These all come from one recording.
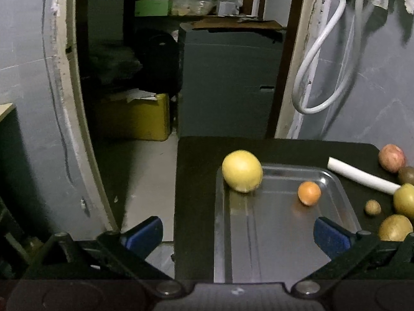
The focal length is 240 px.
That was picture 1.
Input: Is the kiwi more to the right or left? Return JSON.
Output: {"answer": "right"}
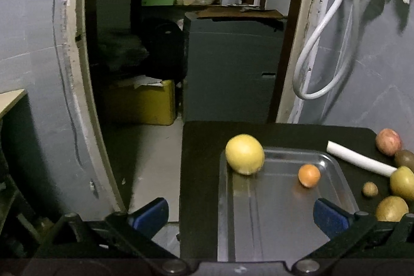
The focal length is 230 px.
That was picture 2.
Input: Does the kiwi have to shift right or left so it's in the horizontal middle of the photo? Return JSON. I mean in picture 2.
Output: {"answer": "left"}
